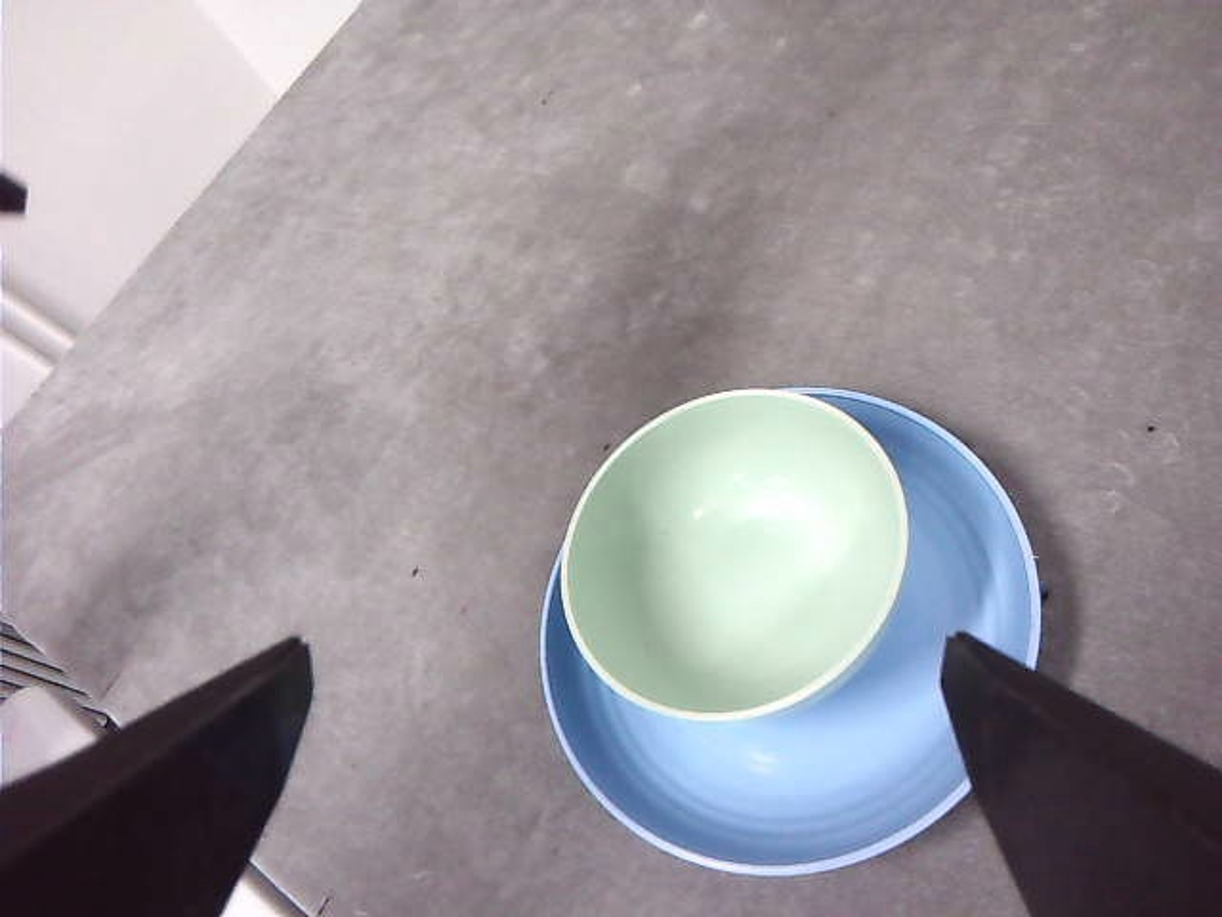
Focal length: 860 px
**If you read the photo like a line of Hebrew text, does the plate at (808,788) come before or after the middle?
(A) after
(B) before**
B

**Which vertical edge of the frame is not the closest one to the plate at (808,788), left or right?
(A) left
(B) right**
A

